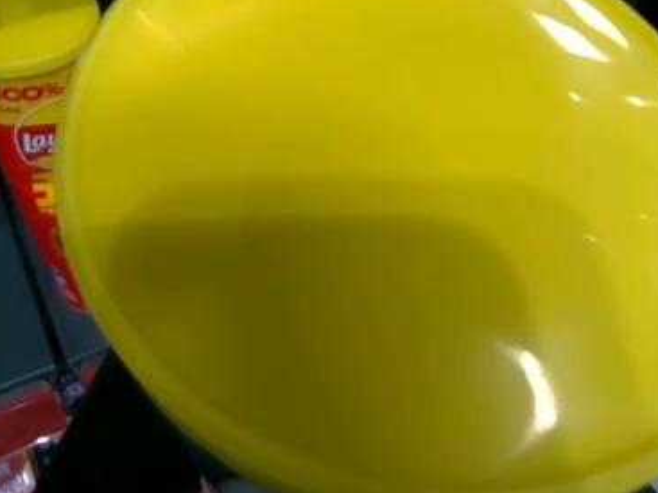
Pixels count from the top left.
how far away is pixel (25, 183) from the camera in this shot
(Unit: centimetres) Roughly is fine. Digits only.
29

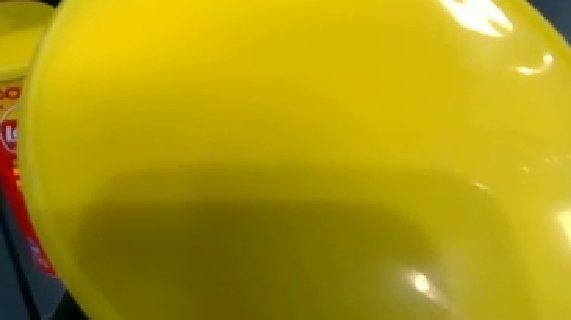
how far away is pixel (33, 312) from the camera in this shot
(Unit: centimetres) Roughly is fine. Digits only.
37

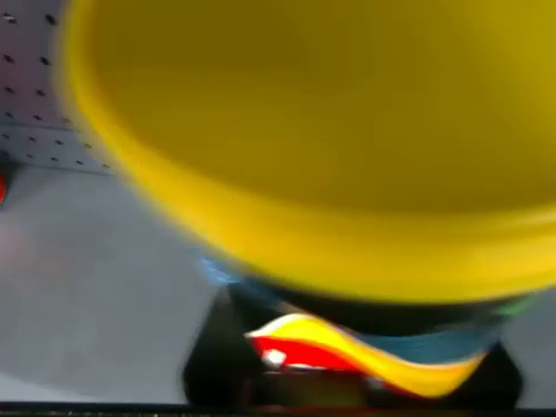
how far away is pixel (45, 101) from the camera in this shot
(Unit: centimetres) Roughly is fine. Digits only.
27

